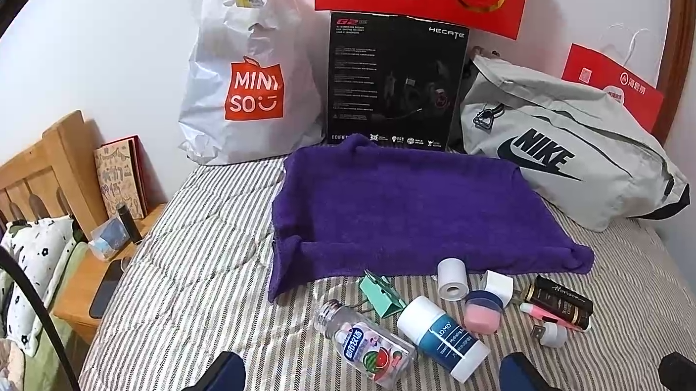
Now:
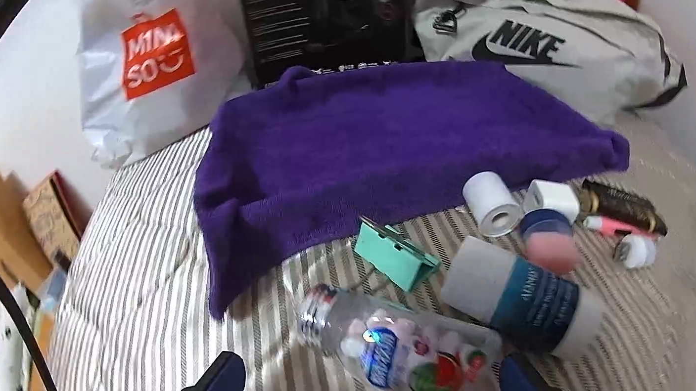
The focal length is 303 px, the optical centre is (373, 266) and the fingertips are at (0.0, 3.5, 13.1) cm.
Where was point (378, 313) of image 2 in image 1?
[360, 323]
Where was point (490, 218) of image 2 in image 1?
[446, 288]
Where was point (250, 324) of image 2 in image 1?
[287, 310]
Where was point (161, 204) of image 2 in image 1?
[237, 211]
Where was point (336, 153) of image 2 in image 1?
[370, 217]
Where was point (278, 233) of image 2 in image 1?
[319, 264]
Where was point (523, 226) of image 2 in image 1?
[466, 298]
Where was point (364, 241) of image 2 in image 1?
[365, 282]
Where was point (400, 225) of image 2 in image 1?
[392, 278]
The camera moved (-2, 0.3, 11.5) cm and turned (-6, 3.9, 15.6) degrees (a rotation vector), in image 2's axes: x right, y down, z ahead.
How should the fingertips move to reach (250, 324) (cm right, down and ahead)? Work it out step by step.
Same point in image 1: (287, 310)
Lens distortion: too large to triangulate
Estimated depth ≈ 15.2 cm
Right of the camera ≈ -6.7 cm
Down from the camera ≈ 3.1 cm
From the fingertips = (right, down, depth) - fingertips = (-6.7, 3.1, 15.2) - (0.0, 3.5, 13.1) = (-6.7, -0.4, 2.1) cm
Is that point where the fingertips would close? no
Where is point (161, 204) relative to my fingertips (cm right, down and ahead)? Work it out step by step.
Same point in image 1: (237, 211)
Lens distortion: too large to triangulate
Estimated depth ≈ 22.6 cm
Right of the camera ≈ -19.7 cm
Down from the camera ≈ -5.7 cm
From the fingertips = (right, down, depth) - fingertips = (-19.7, -5.7, 22.6) - (0.0, 3.5, 13.1) = (-19.7, -9.2, 9.5) cm
Is that point where the fingertips would close? no
